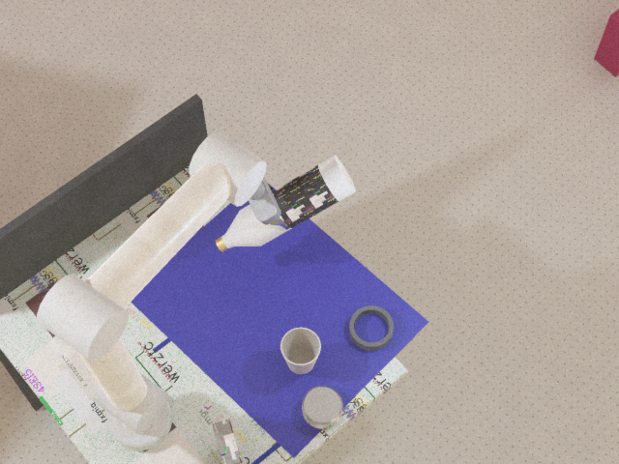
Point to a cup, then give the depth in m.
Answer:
(301, 349), 2.514 m

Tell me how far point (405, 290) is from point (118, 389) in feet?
4.350

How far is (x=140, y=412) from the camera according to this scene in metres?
2.253

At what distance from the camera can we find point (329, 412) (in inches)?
95.26

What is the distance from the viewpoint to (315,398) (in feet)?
7.980

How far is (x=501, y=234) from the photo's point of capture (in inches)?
132.89

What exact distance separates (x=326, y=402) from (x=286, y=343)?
0.488 ft

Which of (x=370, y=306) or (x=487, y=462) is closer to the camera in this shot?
(x=370, y=306)

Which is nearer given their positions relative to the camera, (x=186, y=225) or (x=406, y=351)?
(x=186, y=225)

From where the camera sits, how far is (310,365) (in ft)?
8.012

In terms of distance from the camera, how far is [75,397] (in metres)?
2.472

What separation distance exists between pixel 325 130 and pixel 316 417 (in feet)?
4.297

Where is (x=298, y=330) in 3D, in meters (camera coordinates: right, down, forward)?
(-0.023, 0.205, 2.446)

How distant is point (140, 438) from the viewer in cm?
239.7

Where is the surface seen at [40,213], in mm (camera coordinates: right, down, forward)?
(-558, -39, 2424)

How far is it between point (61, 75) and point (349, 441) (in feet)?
4.758

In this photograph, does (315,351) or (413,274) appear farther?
(413,274)

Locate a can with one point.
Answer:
[322,407]

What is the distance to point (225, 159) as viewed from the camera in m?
2.144
